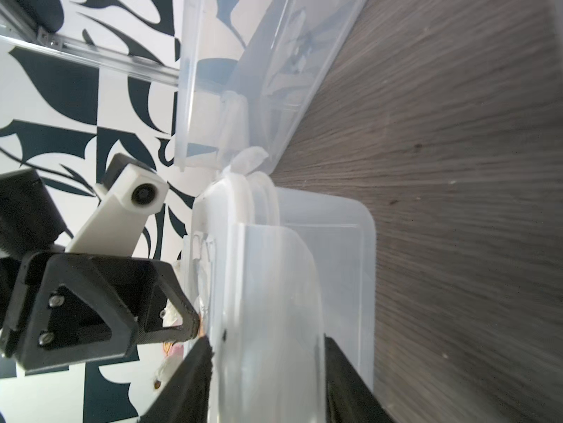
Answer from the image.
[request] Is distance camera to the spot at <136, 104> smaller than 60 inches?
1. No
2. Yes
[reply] 2
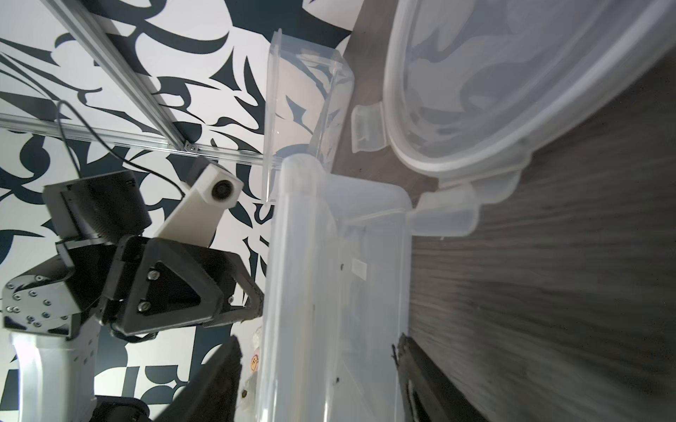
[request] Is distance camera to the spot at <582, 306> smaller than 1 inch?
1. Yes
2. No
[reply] 2
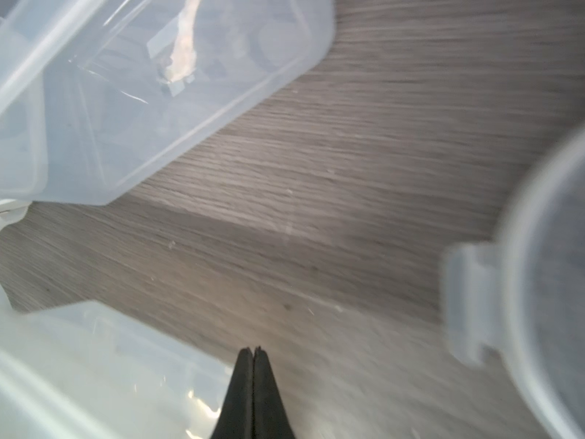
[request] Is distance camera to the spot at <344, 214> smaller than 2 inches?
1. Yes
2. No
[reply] 2
